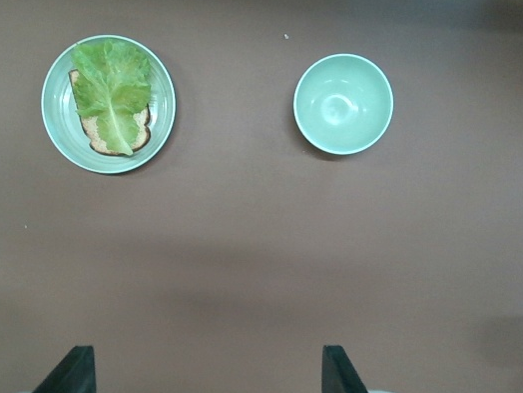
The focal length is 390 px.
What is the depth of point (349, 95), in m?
0.557
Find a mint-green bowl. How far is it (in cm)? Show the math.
Pixel: (342, 102)
Edges: (343, 54), (343, 154)
Size in the image = 154 - 54 = 100 px
Real size ~ 13.7 cm
Depth = focal length * real size / size in the image = 390 * 13.7 / 100 = 53.4 cm
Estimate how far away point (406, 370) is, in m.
0.598
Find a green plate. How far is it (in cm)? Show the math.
Pixel: (61, 118)
Edges: (41, 104), (175, 104)
Size in the image = 175 - 41 = 134 px
Real size ~ 20.0 cm
Depth = focal length * real size / size in the image = 390 * 20.0 / 134 = 58.2 cm
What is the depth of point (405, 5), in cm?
56.0
